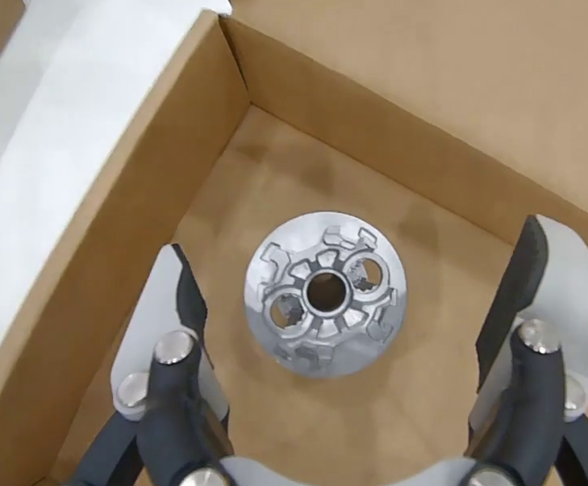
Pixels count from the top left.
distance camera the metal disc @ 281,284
around 5.4in

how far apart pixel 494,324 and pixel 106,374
around 7.0in

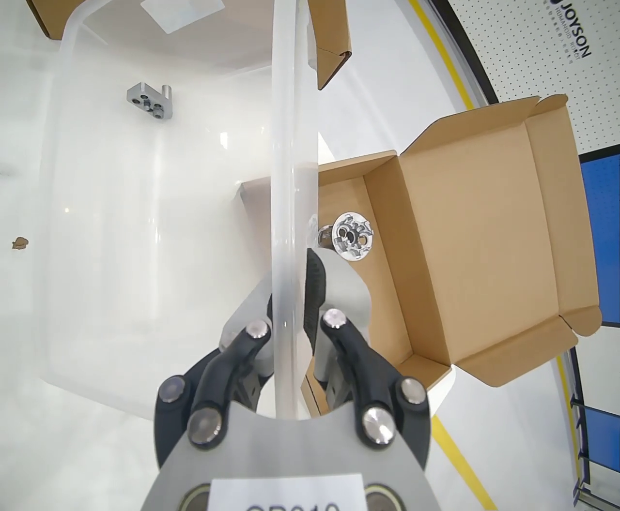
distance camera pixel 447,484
around 55.6in

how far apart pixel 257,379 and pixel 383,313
around 12.7in

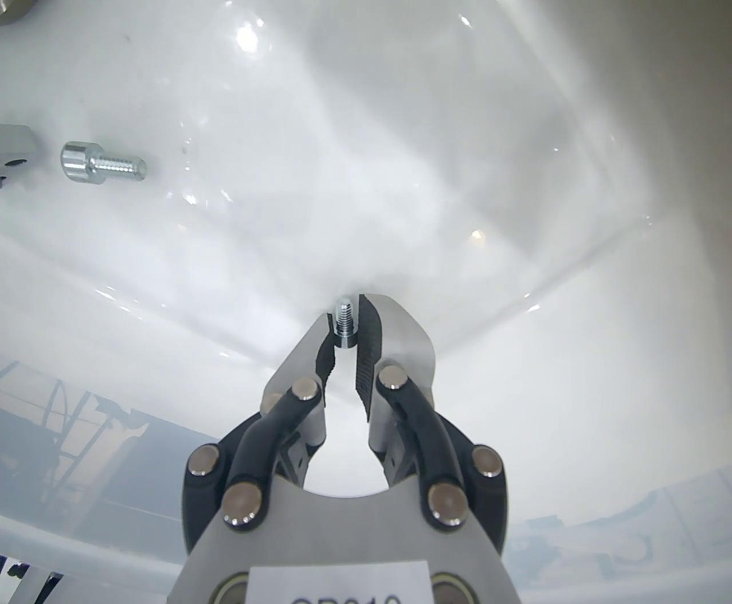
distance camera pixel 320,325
around 4.7in

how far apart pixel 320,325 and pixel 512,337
around 3.9in

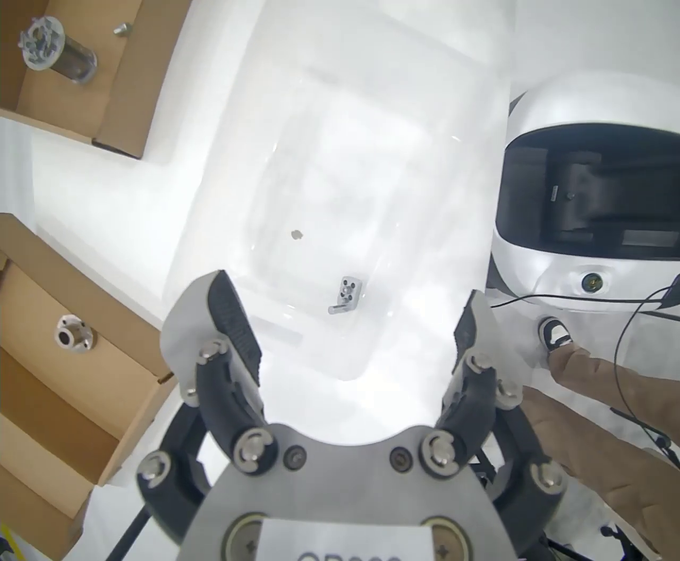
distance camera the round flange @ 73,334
around 12.0in

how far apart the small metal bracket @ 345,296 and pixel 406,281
around 3.1in

